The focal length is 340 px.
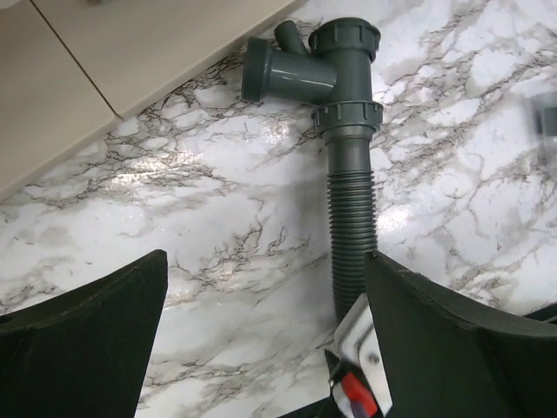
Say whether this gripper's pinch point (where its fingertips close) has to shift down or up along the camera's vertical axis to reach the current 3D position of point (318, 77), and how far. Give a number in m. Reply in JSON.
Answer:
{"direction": "up", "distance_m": 0.141}

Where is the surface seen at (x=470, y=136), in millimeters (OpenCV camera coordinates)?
(233, -94, 415)

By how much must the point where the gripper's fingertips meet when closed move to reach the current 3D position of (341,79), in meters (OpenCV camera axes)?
(0.061, -0.139, 0.156)

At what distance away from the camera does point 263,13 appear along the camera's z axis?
1.020ft

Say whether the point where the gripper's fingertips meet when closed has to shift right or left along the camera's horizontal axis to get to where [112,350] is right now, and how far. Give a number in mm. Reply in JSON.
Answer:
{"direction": "left", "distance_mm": 43}

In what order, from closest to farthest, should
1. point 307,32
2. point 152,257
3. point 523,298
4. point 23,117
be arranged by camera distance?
1. point 152,257
2. point 23,117
3. point 307,32
4. point 523,298

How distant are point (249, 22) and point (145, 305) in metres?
0.28

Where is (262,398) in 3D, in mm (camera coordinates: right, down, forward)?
(-21, 214, 392)

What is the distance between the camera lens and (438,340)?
7.9 cm

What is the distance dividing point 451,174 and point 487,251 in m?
0.12

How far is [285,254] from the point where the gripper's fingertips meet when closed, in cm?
23.1

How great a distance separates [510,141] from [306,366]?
37.8 centimetres

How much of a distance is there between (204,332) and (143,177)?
17.6cm

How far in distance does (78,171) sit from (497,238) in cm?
49.6

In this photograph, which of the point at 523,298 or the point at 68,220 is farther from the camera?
the point at 523,298

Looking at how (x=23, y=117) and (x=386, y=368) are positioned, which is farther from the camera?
(x=23, y=117)

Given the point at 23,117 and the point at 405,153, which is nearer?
the point at 23,117

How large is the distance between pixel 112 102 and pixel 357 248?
25.3 centimetres

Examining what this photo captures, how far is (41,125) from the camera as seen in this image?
0.945 ft

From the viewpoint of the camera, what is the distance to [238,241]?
14.37 inches

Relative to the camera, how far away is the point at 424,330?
87mm

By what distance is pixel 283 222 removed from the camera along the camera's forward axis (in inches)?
14.73

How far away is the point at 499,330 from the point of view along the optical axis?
0.201 ft

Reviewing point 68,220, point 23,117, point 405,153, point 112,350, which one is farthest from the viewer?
point 405,153

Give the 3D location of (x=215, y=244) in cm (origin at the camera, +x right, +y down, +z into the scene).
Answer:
(-6.9, 3.3, 36.0)

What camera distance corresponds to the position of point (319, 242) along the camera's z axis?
386 millimetres

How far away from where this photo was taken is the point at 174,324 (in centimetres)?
36.0
